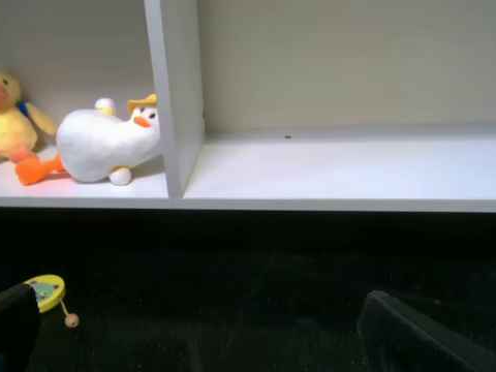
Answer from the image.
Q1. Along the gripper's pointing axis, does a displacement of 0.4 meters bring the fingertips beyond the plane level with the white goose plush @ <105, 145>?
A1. yes

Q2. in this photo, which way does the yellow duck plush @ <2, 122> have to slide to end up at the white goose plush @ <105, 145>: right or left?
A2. right

